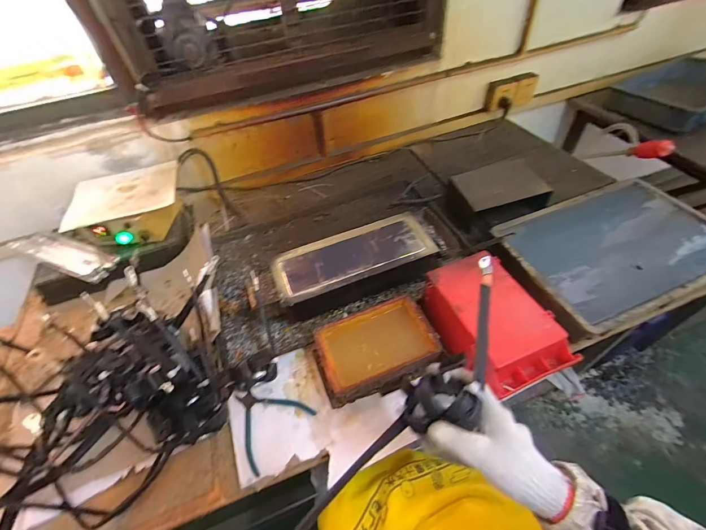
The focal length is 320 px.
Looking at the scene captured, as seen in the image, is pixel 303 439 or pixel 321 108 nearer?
pixel 303 439

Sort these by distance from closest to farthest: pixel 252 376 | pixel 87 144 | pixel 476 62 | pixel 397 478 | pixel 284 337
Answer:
pixel 397 478 < pixel 252 376 < pixel 284 337 < pixel 87 144 < pixel 476 62

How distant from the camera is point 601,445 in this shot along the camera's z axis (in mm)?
1323

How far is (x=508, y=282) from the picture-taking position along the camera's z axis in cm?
58.9

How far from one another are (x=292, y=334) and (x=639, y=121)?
1.342m

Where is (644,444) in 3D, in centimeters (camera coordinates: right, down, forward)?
(115.9, 71.6, 129.3)

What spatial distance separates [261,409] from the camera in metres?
0.591

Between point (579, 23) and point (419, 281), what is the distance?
125.1 centimetres

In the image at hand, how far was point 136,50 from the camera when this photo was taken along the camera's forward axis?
2.443 feet

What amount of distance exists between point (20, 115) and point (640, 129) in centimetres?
187.4

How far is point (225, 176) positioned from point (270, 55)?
0.364 meters

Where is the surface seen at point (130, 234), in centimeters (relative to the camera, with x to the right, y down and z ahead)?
(-56.2, -7.6, 82.2)

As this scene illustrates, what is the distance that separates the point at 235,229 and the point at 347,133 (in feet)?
1.567

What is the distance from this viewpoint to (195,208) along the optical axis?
3.257 ft

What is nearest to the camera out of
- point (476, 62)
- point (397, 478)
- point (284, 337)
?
point (397, 478)

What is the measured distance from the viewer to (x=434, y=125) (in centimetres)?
116.6

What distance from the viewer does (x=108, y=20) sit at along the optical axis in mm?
695

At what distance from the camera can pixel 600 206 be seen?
1186 millimetres

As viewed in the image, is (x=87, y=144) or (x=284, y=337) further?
(x=87, y=144)

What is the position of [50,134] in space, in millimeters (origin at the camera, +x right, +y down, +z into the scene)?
(-813, -350, 874)

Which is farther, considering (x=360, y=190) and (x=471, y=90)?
(x=471, y=90)

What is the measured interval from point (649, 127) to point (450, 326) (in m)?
1.073

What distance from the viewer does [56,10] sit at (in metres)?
0.914
